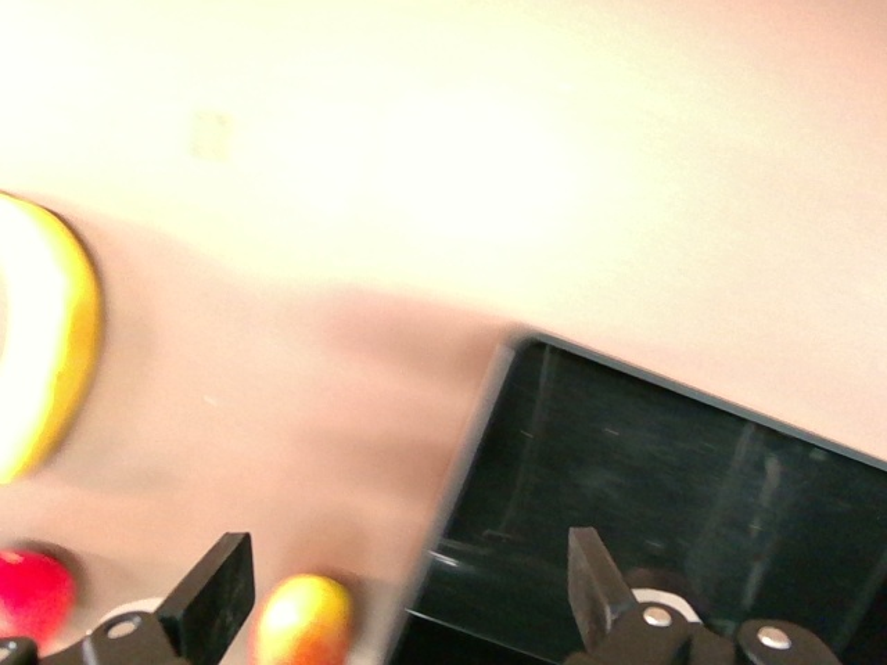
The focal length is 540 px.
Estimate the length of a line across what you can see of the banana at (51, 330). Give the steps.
Physical size ≈ 16.1 cm
Endpoints: (51, 214), (51, 452)
Size in pixels = 452 − 214 = 238 px
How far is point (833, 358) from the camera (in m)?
0.34
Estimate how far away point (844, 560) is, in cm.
36.0
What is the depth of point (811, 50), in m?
0.31
